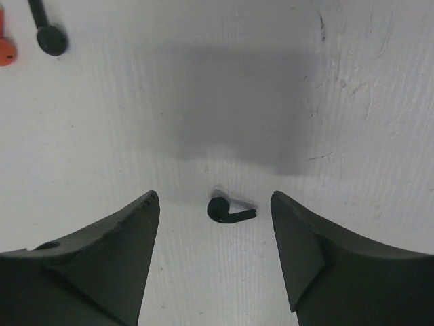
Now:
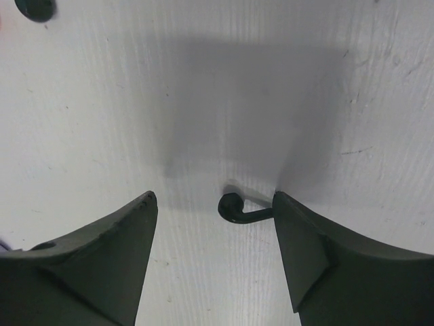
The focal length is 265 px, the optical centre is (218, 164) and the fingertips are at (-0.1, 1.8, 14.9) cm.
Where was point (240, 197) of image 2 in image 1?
[226, 201]
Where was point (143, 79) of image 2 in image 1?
[141, 101]
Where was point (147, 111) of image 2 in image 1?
[145, 128]
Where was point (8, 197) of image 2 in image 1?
[9, 211]
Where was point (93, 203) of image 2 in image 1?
[92, 213]
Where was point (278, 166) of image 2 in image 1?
[257, 172]
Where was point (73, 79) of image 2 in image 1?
[79, 102]
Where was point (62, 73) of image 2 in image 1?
[70, 96]
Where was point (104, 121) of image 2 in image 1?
[105, 138]
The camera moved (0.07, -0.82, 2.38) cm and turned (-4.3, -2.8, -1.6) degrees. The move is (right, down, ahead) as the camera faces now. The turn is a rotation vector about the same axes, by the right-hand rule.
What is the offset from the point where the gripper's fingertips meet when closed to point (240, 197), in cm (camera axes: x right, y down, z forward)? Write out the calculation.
Same point in image 1: (226, 201)
Lens distortion: small
With the camera's turn undone = (226, 201) rotated by (4.3, 2.8, 1.6) degrees = (238, 181)
Parallax in y = 181 - 197 = -16 px
Pixels from centre = 181 - 164 = 17 px
Depth = (focal length * move down - pixels from centre * move ahead) / parallax = (265 * (-0.82) - 17 * 2.38) / (-16) = (-217.3 - 40.46) / (-16) = -257.76 / (-16) = 16.1 cm
Right of the camera = (x - centre x) * depth / focal length = (240 - 218) * 16.1 / 265 = 1.3 cm
Down from the camera = (y - centre y) * depth / focal length = (197 - 164) * 16.1 / 265 = 2.0 cm
From the fingertips = (right, down, depth) - fingertips = (1.3, 2.0, 16.1) - (-0.1, 1.8, 14.9) = (1.4, 0.2, 1.2) cm
Between the fingers? maybe
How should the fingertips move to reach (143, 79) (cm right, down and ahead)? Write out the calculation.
Same point in image 1: (141, 101)
Lens distortion: small
With the camera's turn undone = (141, 101) rotated by (4.3, 2.8, 1.6) degrees = (155, 79)
Parallax in x = 155 - 143 = 12 px
Pixels from centre = 155 - 218 = -63 px
Depth = (focal length * move right - pixels from centre * move ahead) / parallax = (265 * 0.07 - (-63) * 2.38) / 12 = (18.55 - (-149.94)) / 12 = 168.49 / 12 = 14.0 cm
Right of the camera = (x - centre x) * depth / focal length = (143 - 218) * 14.0 / 265 = -4.0 cm
Down from the camera = (y - centre y) * depth / focal length = (79 - 164) * 14.0 / 265 = -4.5 cm
From the fingertips = (right, down, depth) - fingertips = (-4.0, -4.5, 14.0) - (-0.1, 1.8, 14.9) = (-3.9, -6.3, -0.9) cm
Between the fingers? no
